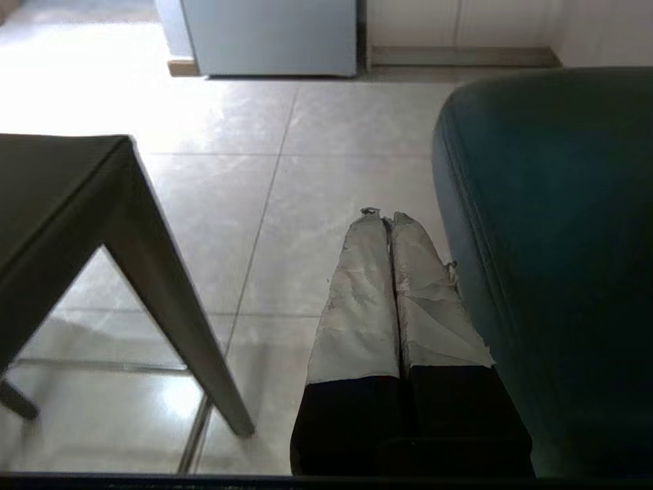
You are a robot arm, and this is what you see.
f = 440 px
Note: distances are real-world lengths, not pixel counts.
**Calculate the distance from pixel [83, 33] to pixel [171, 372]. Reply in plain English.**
~2.04 m

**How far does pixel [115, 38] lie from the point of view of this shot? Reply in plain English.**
Looks like 2.10 m.

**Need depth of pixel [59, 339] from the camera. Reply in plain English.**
It's roughly 0.90 m from the lens.

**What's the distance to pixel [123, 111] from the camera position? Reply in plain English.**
Maybe 1.59 m.

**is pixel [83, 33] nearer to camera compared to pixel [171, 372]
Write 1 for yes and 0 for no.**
0

